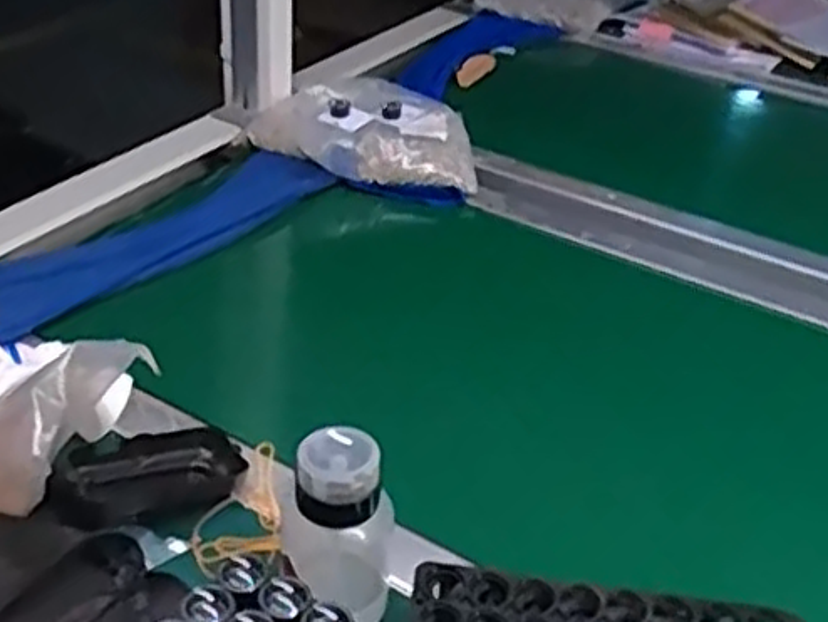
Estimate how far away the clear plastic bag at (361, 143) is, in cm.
107.3
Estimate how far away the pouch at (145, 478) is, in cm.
62.9
